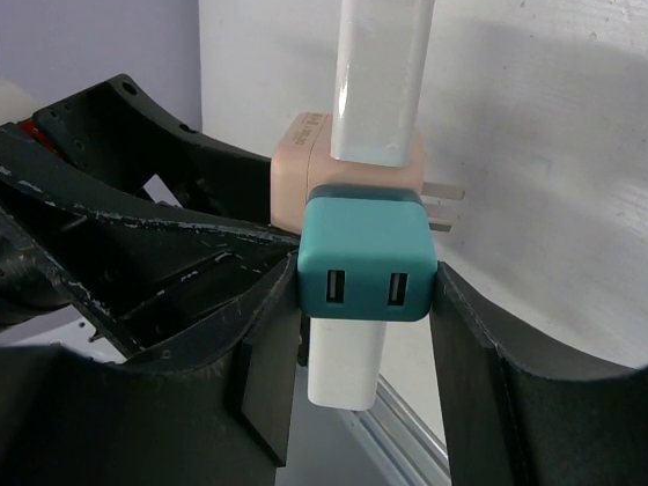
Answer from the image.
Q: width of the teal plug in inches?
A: 1.5 in
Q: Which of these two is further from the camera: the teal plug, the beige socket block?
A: the beige socket block
